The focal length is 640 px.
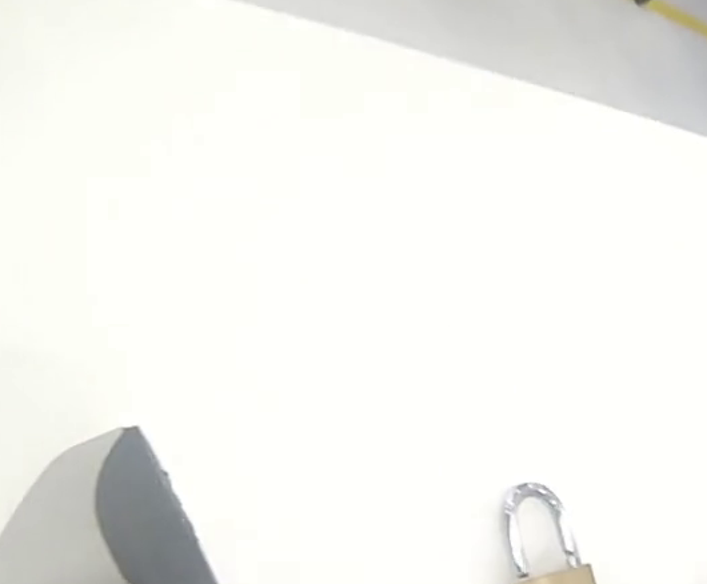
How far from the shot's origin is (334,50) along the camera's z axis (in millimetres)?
379

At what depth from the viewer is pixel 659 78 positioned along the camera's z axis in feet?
7.377

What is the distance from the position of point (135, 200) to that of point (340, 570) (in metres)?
0.163

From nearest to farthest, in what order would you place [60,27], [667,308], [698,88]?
1. [60,27]
2. [667,308]
3. [698,88]

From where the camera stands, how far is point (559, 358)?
33.2 centimetres

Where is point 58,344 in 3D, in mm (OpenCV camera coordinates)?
(-99, 19, 238)

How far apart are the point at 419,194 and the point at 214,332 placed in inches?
5.56

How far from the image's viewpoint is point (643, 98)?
212.0 cm

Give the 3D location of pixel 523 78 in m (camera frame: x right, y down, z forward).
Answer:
(0.461, -0.575, 1.839)

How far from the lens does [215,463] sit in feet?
0.769

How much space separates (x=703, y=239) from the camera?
1.519ft

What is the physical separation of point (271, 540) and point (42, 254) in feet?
0.419

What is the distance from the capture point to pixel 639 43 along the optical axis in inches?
91.20

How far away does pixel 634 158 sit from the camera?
0.468 metres

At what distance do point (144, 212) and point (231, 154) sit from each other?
0.053 m

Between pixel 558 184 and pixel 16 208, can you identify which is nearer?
pixel 16 208

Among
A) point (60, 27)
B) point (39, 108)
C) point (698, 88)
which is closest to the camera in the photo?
point (39, 108)

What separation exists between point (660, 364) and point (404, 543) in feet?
0.713

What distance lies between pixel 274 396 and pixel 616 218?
0.278m

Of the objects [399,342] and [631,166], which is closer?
[399,342]

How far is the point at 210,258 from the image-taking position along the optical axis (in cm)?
28.0

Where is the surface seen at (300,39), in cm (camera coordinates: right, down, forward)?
(-2.4, -12.6, 37.3)

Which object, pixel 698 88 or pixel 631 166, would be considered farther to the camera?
pixel 698 88
